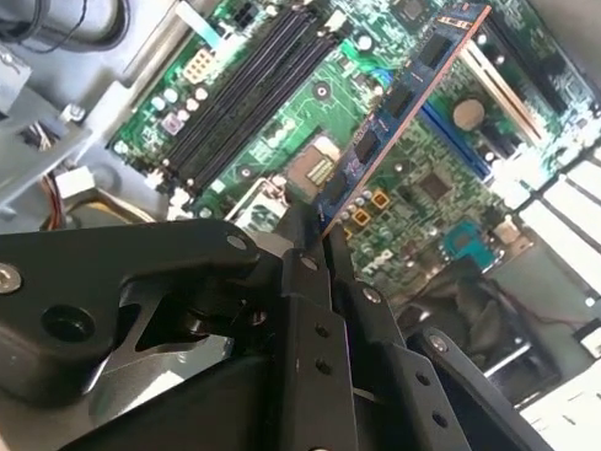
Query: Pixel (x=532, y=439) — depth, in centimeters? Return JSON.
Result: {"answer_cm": 9.1}
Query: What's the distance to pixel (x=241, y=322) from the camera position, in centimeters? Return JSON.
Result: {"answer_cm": 11.1}
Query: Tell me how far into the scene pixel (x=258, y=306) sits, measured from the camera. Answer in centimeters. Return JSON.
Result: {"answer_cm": 11.1}
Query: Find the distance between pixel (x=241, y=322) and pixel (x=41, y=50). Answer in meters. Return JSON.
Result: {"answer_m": 0.283}
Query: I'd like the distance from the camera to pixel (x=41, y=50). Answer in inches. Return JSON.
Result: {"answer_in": 12.2}
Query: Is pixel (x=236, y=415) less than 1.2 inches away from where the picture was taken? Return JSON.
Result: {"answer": false}
